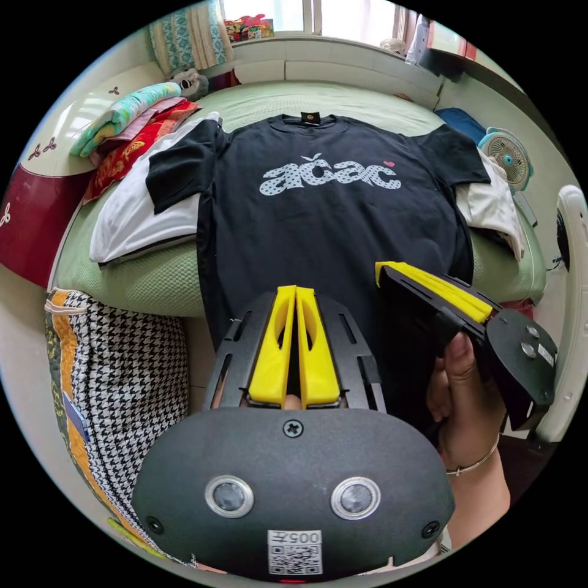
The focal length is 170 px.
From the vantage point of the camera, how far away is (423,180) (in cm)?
28.3

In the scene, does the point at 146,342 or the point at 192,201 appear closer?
the point at 192,201

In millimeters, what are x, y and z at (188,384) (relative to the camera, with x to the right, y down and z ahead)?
(-481, 385, 628)

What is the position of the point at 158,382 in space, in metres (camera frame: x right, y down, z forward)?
(-0.460, 0.281, 0.425)

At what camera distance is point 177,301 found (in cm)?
27.0

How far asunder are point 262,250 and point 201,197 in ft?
0.485

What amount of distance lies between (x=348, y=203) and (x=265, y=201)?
14.1 cm

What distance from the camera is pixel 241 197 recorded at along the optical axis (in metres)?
0.267

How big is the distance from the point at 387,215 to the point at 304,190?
0.151 m

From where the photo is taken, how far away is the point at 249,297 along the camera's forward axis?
0.217 metres

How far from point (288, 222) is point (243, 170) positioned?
0.577ft

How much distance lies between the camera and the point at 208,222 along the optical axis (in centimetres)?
23.9

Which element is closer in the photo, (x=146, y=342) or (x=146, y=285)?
(x=146, y=285)

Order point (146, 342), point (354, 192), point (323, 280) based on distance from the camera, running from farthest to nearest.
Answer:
point (146, 342)
point (354, 192)
point (323, 280)

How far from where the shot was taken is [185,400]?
556mm

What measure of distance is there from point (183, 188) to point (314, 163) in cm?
25.8

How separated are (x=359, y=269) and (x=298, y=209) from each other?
0.447 feet

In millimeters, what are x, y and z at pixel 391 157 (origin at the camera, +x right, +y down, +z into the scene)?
(241, -355, 303)

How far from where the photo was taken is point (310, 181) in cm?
27.2

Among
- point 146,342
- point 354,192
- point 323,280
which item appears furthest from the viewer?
point 146,342

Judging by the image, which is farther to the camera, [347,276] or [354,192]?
[354,192]

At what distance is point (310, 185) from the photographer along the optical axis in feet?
0.883

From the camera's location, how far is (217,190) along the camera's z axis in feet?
0.864
